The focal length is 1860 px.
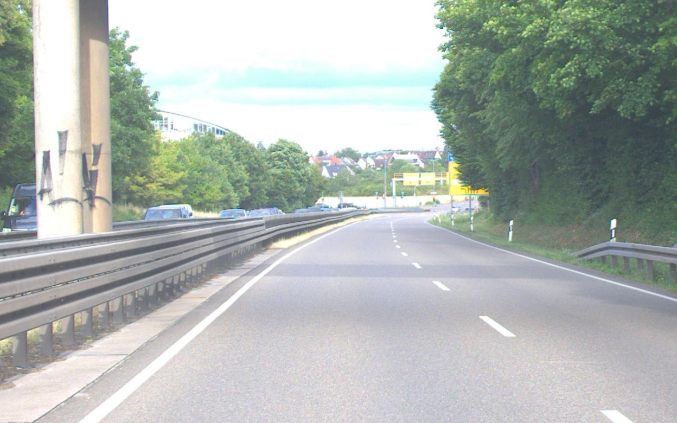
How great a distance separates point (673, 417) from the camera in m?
13.1

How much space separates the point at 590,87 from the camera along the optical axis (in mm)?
66237

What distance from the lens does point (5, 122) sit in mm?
75602

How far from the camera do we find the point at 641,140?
237 feet

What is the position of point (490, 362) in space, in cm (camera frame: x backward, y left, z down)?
(-1766, -144, 143)

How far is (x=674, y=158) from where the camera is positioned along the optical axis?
64495mm

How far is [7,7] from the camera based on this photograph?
2460 inches

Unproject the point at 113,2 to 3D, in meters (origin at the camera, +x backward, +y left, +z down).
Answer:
(-26.92, 3.25, -2.99)

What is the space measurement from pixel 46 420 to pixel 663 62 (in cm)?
4758

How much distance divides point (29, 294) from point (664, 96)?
40.7 metres

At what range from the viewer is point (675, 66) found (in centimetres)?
5353

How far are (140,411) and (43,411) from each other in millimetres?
697

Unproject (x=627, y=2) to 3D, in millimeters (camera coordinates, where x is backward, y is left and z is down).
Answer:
(-55168, -8621, -6175)

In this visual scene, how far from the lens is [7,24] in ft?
207

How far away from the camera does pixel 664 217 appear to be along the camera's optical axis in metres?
63.9
